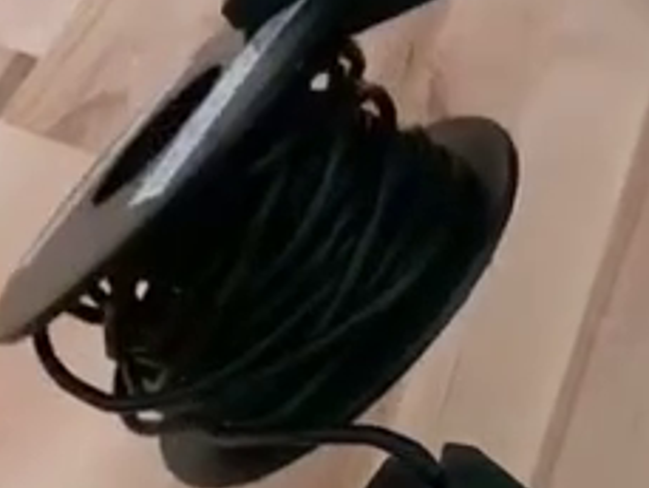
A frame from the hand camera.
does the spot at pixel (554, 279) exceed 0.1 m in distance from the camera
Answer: Yes.
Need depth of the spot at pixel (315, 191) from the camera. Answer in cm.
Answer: 11.7 cm.
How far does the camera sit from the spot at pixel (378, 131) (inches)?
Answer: 4.9 in.
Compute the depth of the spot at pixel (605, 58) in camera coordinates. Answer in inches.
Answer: 15.3 in.
